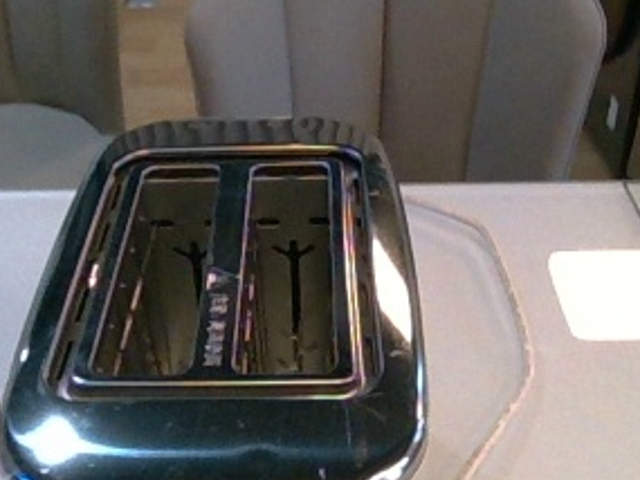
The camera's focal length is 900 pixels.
Now determine: pixel (97, 120) or pixel (472, 164), which is farther from the camera?
(1) pixel (97, 120) (2) pixel (472, 164)
1
Now determine: pixel (443, 205) or pixel (286, 310), which is farther from the camera?
(1) pixel (286, 310) (2) pixel (443, 205)
2
Now determine: pixel (254, 3) or pixel (16, 25), which is farther from the camera?
(1) pixel (16, 25) (2) pixel (254, 3)
1
How far does pixel (443, 205) sit from pixel (472, 164)?
(1) 31.2 cm (2) 48.4 cm
2
Find the real distance, not the image one, between pixel (97, 120) and pixel (16, 25).
(1) 10.4 cm (2) 20.5 cm
2
What's the range from the camera to pixel (531, 113)?
(1) 70.9 cm (2) 111.8 cm
2
